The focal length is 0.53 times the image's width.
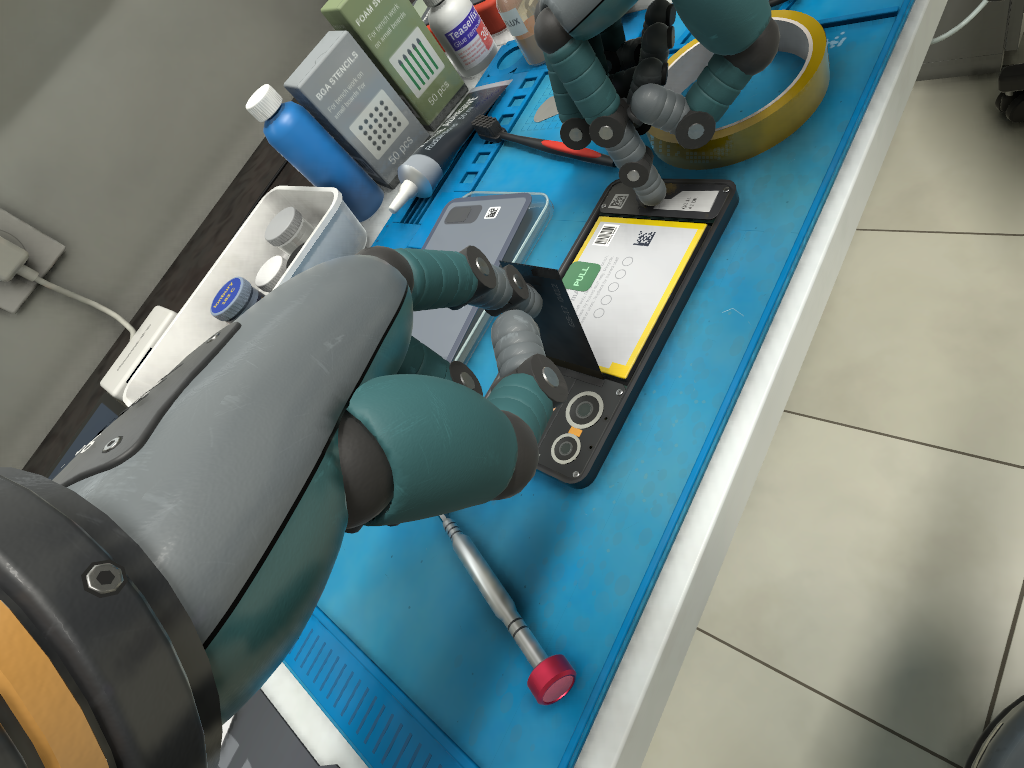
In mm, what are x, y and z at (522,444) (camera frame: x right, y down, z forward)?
(2, 14, 134)

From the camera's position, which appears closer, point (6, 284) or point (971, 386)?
point (6, 284)

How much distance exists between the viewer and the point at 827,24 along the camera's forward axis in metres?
0.287

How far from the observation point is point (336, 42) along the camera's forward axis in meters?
0.389

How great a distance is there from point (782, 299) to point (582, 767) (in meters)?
0.193

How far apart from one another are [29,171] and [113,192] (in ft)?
0.229

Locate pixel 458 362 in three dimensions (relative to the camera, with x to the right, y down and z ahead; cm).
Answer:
(-1.8, -0.7, 18.4)

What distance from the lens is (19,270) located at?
1.787 ft

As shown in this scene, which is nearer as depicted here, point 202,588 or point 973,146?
point 202,588

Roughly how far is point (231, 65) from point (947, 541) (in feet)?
3.623

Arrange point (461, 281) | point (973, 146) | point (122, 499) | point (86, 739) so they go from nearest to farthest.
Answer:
1. point (86, 739)
2. point (122, 499)
3. point (461, 281)
4. point (973, 146)

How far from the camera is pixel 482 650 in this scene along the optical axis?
227mm

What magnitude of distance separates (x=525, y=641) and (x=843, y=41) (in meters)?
0.317

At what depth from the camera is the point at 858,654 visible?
2.496 ft

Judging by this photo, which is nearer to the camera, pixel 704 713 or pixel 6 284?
pixel 6 284

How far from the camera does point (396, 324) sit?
12.0cm

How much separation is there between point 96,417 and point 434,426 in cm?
58.3

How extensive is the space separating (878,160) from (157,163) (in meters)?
0.694

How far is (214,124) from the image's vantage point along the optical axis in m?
0.664

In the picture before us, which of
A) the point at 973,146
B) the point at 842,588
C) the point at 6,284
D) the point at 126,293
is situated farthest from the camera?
the point at 973,146

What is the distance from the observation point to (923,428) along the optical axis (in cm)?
84.5

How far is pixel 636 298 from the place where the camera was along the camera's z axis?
0.261 meters

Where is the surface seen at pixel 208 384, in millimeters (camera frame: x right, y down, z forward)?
(-48, 0, 89)
